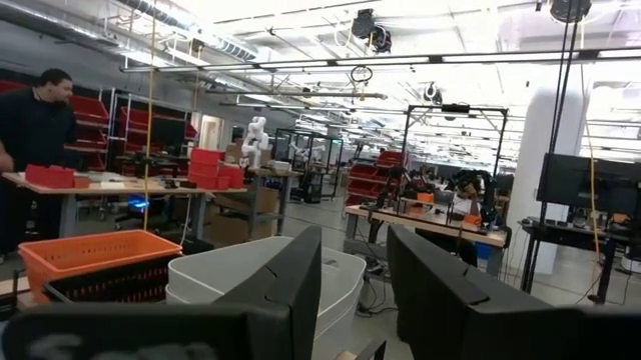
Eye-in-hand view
Quick one: fingertip distance to the white bin at pixel (x=207, y=273)?
28.8 centimetres
Compute the up-down displacement of the black basket at pixel (x=132, y=283) from the gripper's pointing axis in the gripper frame.
Down 19.7 centimetres
What distance separates the black basket at pixel (x=132, y=283) from the camera?
38.9 centimetres
to reach the black basket at pixel (x=132, y=283) do the jaws go right? Reply YES or NO.
NO
